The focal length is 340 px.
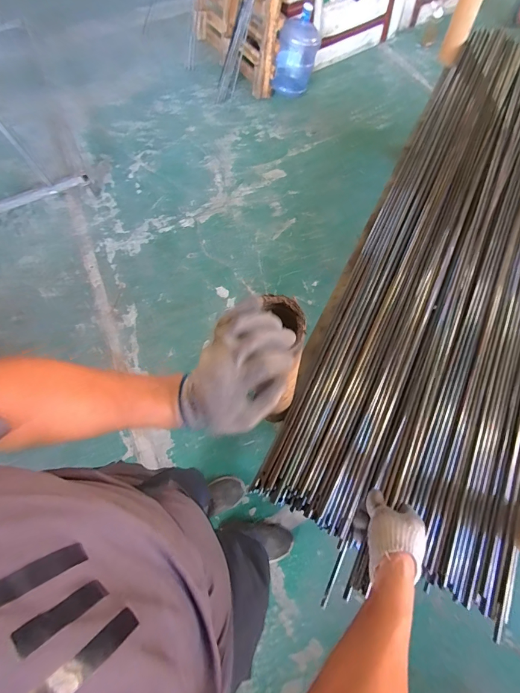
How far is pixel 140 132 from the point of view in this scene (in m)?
2.018

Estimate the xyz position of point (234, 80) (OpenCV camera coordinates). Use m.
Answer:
(-0.159, -1.705, 1.991)

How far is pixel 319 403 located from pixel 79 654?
64.6 centimetres

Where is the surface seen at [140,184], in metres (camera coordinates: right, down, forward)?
(-0.684, -0.948, 1.912)

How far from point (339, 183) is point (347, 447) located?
163.3cm

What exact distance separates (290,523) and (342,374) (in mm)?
787

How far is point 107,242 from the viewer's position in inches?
70.77

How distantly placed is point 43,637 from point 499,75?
186.1 centimetres

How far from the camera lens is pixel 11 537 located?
0.229m

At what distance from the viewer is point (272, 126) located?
6.674 feet

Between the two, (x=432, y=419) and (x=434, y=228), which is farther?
(x=434, y=228)

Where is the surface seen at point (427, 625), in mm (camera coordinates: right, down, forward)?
(599, 973, 1268)

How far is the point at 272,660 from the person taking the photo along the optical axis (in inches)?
48.66

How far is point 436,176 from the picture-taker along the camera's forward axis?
100.8 centimetres

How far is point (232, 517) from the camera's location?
4.458 feet

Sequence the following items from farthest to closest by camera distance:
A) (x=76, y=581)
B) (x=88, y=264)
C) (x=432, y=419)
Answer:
(x=88, y=264) > (x=432, y=419) > (x=76, y=581)

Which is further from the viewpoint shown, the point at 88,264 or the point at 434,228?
the point at 88,264

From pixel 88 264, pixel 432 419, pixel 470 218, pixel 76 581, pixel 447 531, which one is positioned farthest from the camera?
pixel 88 264

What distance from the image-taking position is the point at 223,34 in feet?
6.750

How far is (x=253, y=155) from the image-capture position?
201.2 centimetres

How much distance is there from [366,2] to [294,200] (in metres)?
1.454

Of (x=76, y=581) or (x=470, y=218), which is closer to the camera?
(x=76, y=581)

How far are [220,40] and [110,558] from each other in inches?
113.54
